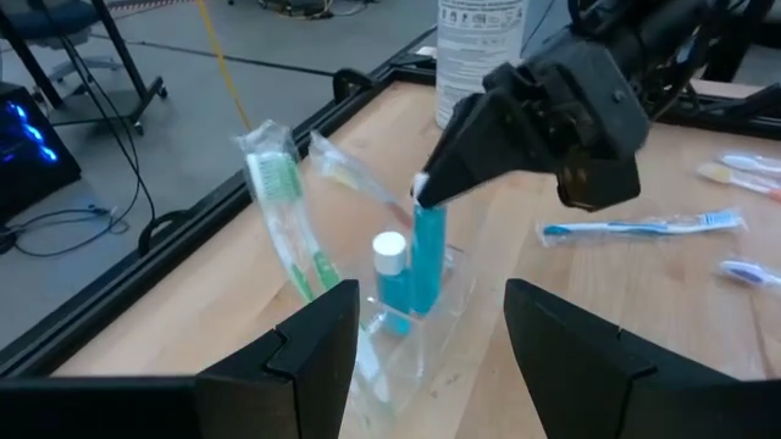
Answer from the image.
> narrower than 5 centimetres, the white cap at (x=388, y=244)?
yes
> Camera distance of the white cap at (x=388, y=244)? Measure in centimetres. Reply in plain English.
24.8 centimetres from the camera.
